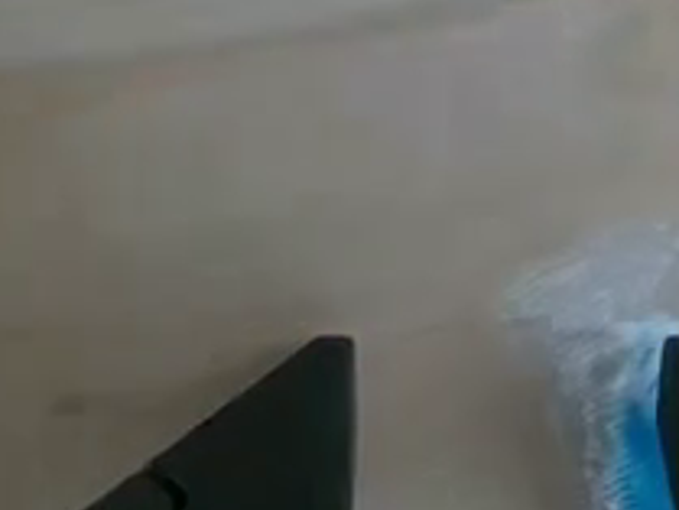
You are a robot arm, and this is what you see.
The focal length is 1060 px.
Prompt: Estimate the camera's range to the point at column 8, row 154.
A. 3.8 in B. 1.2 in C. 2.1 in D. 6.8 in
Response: A. 3.8 in

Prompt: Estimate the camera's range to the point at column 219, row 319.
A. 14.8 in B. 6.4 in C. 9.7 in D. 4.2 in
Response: D. 4.2 in

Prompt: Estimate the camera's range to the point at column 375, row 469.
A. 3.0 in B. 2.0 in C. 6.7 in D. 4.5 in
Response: D. 4.5 in

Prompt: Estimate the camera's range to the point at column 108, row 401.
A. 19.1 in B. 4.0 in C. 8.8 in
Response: B. 4.0 in

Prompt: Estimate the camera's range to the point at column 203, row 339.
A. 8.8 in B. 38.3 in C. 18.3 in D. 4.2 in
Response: D. 4.2 in

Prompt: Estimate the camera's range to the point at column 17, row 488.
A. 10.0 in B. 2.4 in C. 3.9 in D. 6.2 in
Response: C. 3.9 in

